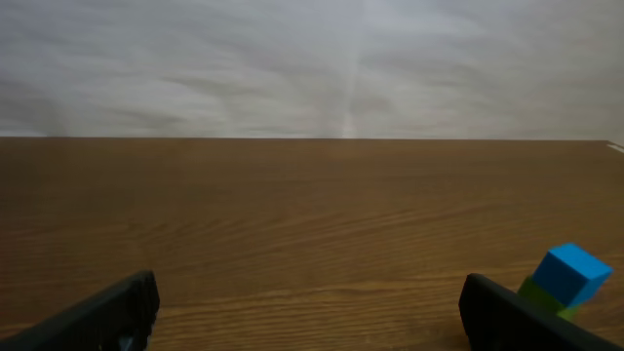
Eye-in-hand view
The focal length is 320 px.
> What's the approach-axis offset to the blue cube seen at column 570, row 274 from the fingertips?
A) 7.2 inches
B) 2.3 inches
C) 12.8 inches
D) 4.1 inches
D
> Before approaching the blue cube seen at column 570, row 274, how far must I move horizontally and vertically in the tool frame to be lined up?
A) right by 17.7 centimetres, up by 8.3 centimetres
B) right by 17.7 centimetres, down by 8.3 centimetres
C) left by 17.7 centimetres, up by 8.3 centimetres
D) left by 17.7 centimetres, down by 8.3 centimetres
B
